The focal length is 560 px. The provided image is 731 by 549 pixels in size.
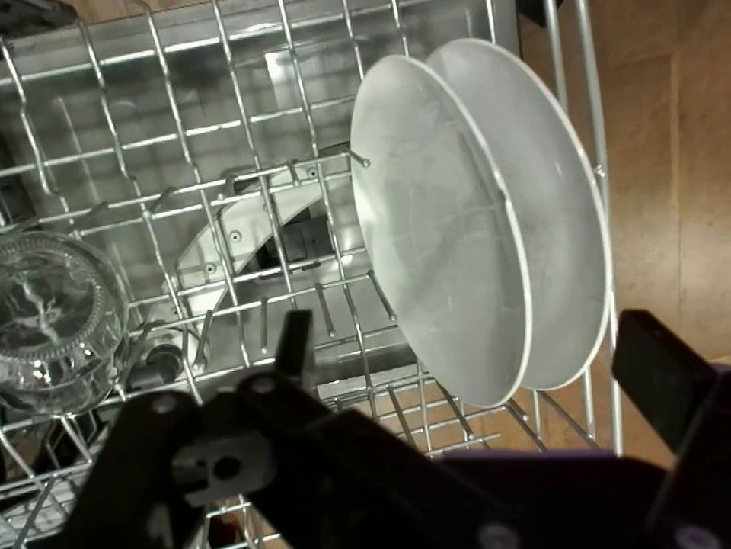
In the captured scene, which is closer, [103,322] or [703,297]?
[103,322]

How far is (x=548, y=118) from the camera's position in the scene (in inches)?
9.48

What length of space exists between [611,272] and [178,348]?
32.1cm

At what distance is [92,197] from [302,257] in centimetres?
48.8

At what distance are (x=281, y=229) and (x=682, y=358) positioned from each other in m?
0.34

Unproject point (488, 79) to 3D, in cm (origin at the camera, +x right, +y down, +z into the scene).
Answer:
(5.9, -9.3, 26.6)

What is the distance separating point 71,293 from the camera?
0.26 m

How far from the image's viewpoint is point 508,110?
0.26m

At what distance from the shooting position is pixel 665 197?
3.516 ft

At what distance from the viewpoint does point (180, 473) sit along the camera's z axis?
101 millimetres

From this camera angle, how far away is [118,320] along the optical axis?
27.1 centimetres

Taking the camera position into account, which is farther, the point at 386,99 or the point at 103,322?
the point at 386,99

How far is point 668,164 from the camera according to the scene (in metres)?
1.05

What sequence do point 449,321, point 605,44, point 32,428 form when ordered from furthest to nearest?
point 605,44
point 32,428
point 449,321

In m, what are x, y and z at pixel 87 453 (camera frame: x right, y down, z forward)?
(-0.204, 0.131, 0.410)

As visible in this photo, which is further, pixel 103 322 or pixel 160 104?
pixel 160 104

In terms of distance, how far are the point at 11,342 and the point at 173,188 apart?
0.17m

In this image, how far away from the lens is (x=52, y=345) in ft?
0.82

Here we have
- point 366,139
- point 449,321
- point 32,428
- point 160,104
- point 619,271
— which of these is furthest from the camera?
point 619,271

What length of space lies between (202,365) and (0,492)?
6.56 inches

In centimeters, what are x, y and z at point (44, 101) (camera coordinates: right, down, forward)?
(-42.3, -22.7, 73.5)

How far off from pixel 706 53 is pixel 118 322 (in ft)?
3.66

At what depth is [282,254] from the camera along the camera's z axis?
0.41 m
